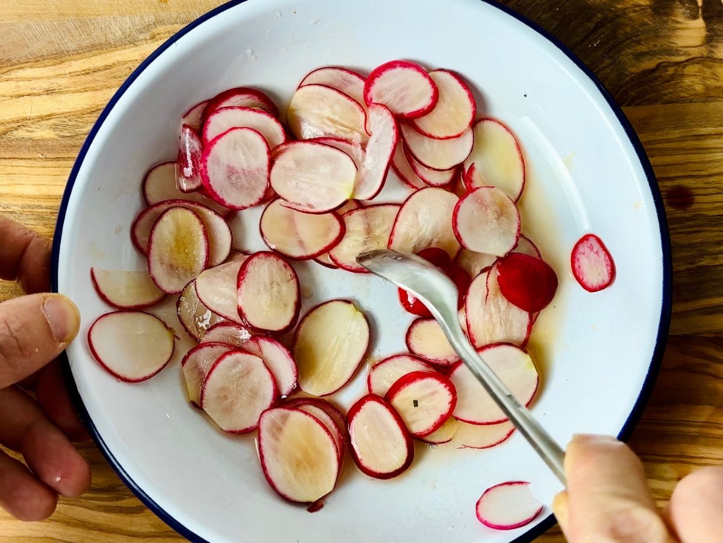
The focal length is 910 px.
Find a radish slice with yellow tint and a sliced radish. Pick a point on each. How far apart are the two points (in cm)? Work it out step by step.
Radish slice with yellow tint: pixel (134, 350), depth ~ 31.0 cm
Sliced radish: pixel (297, 455), depth ~ 31.2 cm
Offset across the image ~ 6.6 cm
Depth offset = 31.2 - 31.0 = 0.2 cm
Distance = sqrt(offset across the image**2 + depth offset**2) = sqrt(6.6**2 + 0.2**2) = 6.6 cm
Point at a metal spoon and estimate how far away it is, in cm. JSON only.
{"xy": [449, 323], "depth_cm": 29.8}
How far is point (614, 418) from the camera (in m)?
0.292
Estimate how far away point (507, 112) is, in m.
0.320
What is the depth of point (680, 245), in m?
0.314
